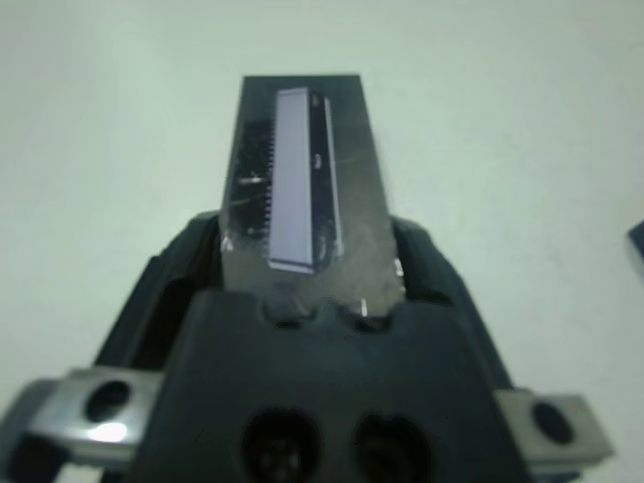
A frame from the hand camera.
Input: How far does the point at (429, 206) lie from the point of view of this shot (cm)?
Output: 12.2
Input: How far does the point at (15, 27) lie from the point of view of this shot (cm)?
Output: 21.6
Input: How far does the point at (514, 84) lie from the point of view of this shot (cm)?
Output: 16.3
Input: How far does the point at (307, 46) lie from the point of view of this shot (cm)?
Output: 18.5
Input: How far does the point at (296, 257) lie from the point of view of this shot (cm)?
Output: 8.3
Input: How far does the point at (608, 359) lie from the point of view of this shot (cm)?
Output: 9.0
